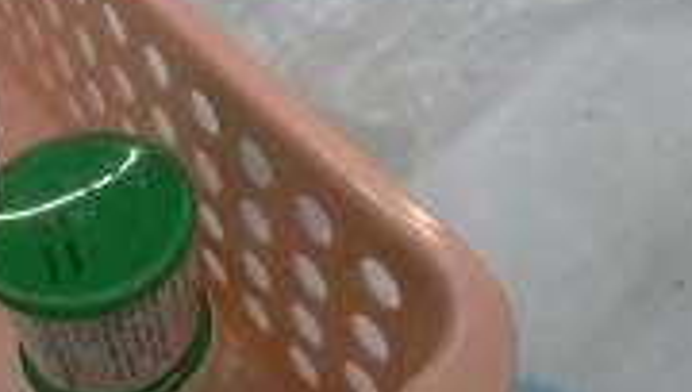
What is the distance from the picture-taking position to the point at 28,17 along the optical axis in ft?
0.661

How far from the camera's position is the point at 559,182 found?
0.227 metres

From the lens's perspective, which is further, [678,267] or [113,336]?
[678,267]

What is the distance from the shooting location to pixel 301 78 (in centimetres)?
24.8

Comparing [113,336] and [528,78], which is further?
[528,78]

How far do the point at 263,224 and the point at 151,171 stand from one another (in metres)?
0.023

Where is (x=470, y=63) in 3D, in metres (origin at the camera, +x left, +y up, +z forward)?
(-0.038, 0.041, 0.253)

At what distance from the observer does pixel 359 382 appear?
153mm

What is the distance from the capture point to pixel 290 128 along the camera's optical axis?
0.421 feet

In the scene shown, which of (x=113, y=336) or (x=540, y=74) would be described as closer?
(x=113, y=336)

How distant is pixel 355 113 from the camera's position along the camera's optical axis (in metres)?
0.240

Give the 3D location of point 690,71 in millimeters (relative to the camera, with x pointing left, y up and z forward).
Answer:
(-107, 39, 253)

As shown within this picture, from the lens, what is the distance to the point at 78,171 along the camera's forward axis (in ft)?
0.509

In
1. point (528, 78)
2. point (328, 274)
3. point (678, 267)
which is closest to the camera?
point (328, 274)

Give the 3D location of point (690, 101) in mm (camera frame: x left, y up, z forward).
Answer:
(-103, 28, 246)

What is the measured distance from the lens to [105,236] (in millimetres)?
147

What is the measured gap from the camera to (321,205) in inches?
5.15

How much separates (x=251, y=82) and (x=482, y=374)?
2.30 inches

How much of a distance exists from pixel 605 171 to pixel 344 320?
114 millimetres

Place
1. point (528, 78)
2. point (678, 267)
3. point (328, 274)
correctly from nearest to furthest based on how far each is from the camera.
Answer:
point (328, 274) < point (678, 267) < point (528, 78)

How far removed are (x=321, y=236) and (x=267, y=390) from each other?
0.064 metres

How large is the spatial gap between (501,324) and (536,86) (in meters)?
0.152

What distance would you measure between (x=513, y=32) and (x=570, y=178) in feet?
0.192
